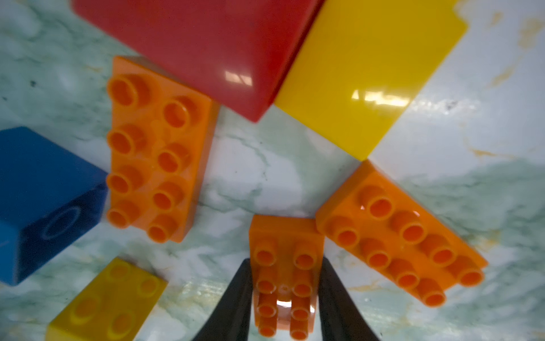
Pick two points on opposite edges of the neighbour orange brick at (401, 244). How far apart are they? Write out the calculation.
Physical size ≈ 6.1 cm
Endpoints: (338, 191), (451, 286)
Size in pixels = √((451 - 338)² + (286 - 191)²) = 148 px
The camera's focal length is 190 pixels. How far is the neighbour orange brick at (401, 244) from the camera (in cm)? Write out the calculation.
Distance = focal length × physical size / size in pixels = 190 × 6.1 / 148 = 7.8 cm
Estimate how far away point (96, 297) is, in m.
0.09
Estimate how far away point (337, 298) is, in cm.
6.8
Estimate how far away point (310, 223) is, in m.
0.08
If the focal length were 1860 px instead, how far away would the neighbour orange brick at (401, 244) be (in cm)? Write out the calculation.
Distance = focal length × physical size / size in pixels = 1860 × 6.1 / 148 = 76.7 cm
